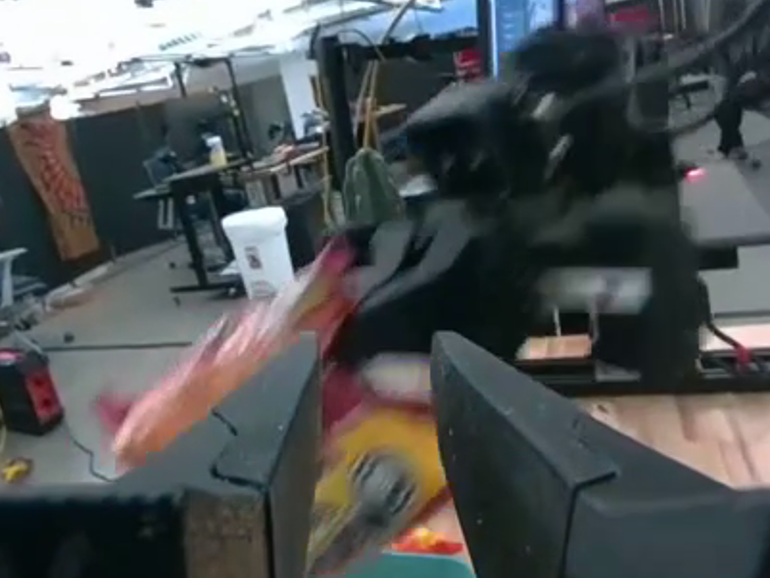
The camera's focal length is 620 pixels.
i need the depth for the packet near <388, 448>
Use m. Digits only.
0.224

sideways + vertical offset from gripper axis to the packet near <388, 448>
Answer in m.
right by 0.014, down by 0.089

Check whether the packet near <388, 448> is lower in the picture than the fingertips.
yes

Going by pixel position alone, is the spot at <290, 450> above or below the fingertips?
below

